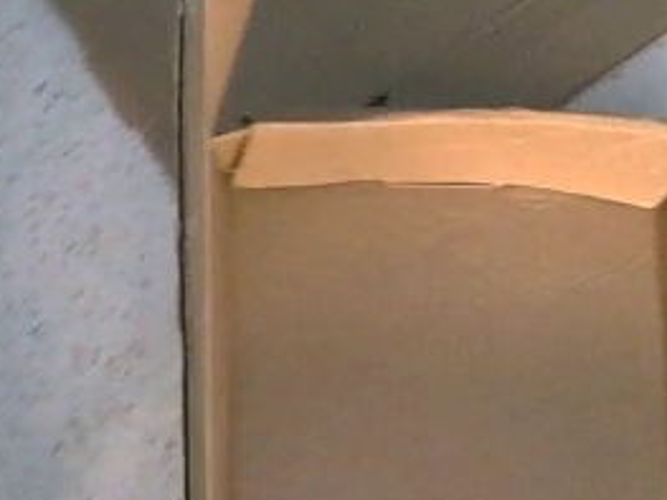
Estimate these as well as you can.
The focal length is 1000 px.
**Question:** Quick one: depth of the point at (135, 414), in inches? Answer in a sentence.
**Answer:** The camera sees the point at (135, 414) at a depth of 14.2in.

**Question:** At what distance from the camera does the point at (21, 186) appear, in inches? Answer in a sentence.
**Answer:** The point at (21, 186) has a depth from the camera of 15.1in.

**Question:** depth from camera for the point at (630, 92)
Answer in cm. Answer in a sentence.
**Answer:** The depth of the point at (630, 92) is 34.0cm.

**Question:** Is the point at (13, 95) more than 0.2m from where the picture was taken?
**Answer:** yes

